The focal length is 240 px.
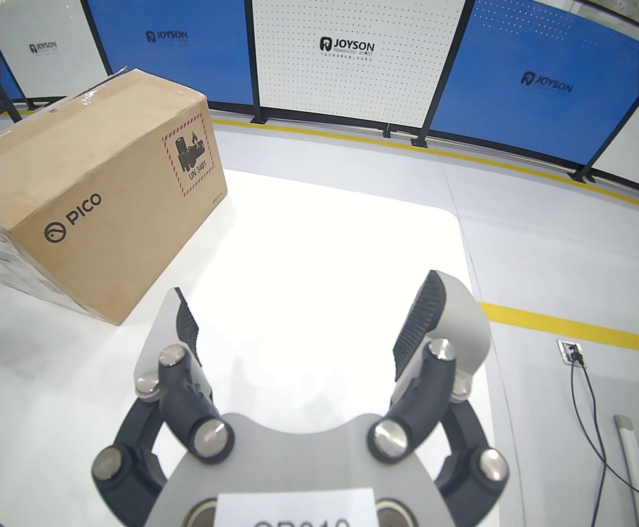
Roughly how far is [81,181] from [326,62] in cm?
225.6

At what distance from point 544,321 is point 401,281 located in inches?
50.03

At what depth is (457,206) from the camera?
5.207 feet

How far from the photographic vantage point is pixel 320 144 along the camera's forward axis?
199.7cm

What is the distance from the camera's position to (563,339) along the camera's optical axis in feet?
3.48

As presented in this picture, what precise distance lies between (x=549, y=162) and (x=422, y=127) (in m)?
1.22

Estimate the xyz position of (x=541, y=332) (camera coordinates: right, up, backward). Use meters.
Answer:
(1.062, -0.317, -1.087)

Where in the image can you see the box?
(100, 199)

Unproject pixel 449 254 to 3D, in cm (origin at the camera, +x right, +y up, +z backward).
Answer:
(22.2, 1.5, -39.8)

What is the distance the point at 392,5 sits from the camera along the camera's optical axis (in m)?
1.50

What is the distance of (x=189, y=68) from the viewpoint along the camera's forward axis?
2.00 m

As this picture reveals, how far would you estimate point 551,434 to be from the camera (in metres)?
0.83

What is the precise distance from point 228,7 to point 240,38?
0.688 ft

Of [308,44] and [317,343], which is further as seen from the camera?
[308,44]

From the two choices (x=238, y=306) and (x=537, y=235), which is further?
(x=537, y=235)

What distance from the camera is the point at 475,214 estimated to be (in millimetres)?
1546

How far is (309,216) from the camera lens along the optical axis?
1.419ft
